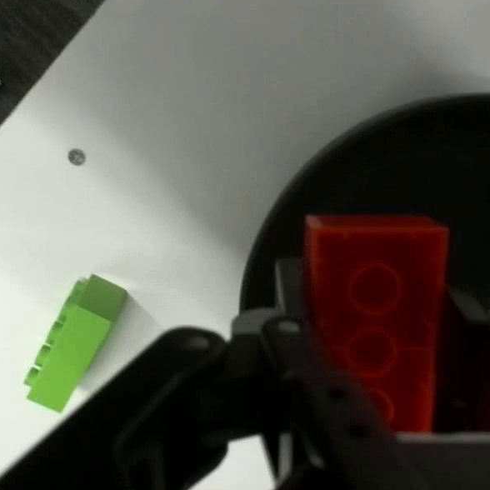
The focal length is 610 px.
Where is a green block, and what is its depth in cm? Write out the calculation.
Location: (96, 300)
Edges: (40, 404), (107, 281)
Span in pixels = sqrt((107 - 40)^2 + (404 - 281)^2) = 140 px
Physical span ≈ 6.8 cm
Distance = focal length * physical span / span in pixels = 610 * 6.8 / 140 = 29.6 cm
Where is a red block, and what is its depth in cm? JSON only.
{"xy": [373, 254], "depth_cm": 15.4}
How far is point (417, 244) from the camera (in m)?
0.154
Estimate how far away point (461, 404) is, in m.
0.144
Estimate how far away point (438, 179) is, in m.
0.279
